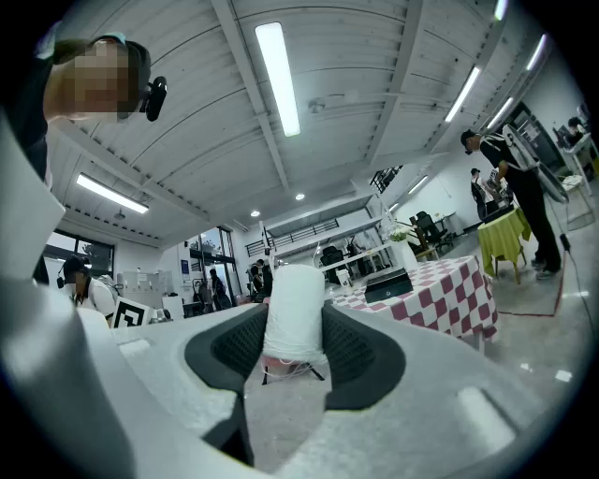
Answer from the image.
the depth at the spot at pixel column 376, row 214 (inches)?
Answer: 93.6
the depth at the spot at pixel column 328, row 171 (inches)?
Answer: 111.5
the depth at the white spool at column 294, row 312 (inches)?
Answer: 3.4
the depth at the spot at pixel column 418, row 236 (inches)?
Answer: 152.2
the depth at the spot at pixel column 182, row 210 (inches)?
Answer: 88.5
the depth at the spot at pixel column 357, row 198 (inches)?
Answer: 82.3
